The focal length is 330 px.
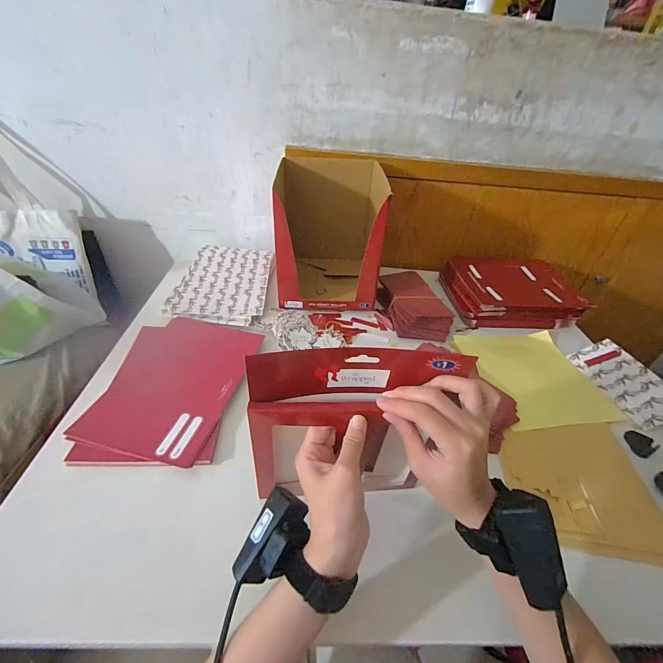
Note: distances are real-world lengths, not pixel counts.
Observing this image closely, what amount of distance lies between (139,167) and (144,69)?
0.635 feet

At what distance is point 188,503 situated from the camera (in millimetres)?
396

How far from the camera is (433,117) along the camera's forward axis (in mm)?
714

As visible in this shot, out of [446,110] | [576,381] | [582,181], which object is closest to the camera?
[576,381]

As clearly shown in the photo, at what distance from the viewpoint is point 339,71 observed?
655 mm

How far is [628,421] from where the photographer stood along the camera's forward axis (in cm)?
54.3

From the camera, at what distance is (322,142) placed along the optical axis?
73.0 centimetres

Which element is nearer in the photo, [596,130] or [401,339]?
[401,339]

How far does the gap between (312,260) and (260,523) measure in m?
0.627

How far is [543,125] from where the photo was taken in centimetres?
73.5

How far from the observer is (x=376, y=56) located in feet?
2.106

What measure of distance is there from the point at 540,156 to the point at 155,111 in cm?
87.1

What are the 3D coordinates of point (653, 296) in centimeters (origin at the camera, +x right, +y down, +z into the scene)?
(108.6, -11.8, 111.4)

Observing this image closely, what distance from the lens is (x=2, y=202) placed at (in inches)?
31.28

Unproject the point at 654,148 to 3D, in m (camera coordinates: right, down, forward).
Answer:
(0.758, -0.430, 0.775)

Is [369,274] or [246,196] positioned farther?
[246,196]

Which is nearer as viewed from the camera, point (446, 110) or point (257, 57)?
point (257, 57)

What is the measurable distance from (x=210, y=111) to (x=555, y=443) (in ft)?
2.926

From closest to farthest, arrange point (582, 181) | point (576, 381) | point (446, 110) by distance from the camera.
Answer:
point (576, 381), point (446, 110), point (582, 181)

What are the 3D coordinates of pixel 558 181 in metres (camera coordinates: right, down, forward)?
(0.537, -0.353, 0.780)

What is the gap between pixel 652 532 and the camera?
40.2cm

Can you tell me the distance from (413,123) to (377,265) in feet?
1.141

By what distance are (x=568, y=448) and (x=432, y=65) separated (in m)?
0.733
